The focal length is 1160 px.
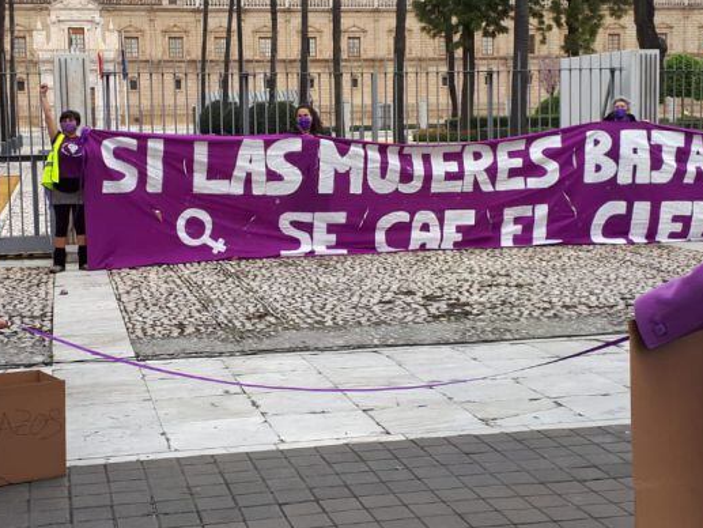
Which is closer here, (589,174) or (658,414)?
(658,414)

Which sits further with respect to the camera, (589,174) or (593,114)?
(593,114)

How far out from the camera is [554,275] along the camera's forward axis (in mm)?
11861

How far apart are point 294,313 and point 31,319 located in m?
2.17

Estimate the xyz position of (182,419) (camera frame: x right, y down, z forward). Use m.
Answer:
(-0.93, 0.86, 6.44)

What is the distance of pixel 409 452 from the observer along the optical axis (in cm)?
581

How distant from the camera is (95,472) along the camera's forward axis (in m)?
5.49

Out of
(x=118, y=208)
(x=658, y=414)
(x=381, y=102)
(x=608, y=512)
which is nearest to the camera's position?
(x=658, y=414)

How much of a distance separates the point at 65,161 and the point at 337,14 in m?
22.4

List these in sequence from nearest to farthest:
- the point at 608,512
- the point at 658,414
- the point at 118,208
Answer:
the point at 658,414 → the point at 608,512 → the point at 118,208

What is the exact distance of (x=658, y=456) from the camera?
252 centimetres

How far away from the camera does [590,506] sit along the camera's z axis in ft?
16.4

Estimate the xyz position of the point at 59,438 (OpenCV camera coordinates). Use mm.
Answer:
(-1348, 804, 5377)

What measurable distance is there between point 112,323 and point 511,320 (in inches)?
127

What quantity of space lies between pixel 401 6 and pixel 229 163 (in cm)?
1667

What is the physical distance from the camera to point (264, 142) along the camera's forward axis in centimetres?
1226

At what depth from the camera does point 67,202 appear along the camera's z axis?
12.0m

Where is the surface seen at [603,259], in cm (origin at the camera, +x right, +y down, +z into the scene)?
(279, -6, 1299)

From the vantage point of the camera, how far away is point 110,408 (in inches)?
264

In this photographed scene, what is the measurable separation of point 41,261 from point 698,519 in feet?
37.1

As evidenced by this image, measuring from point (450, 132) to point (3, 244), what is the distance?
6.35m

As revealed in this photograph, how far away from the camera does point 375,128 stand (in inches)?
539

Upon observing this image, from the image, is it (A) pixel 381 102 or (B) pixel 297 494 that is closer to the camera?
(B) pixel 297 494
